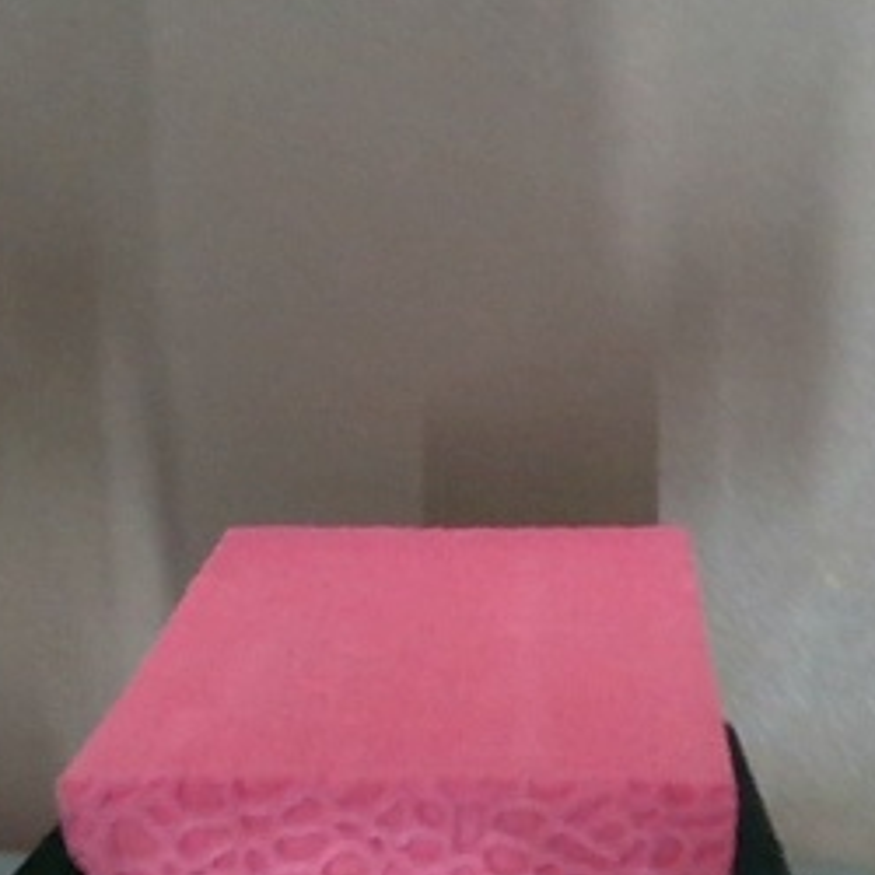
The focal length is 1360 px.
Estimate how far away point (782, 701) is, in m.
0.19
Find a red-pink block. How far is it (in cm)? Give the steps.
Pixel: (404, 799)
Endpoints: (68, 838), (729, 838)
Span in pixels = 729 - 68 = 661 px
Actual span ~ 5.8 cm
Depth = focal length * actual span / span in pixels = 1360 * 5.8 / 661 = 11.9 cm
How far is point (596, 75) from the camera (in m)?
0.18
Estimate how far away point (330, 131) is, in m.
0.18
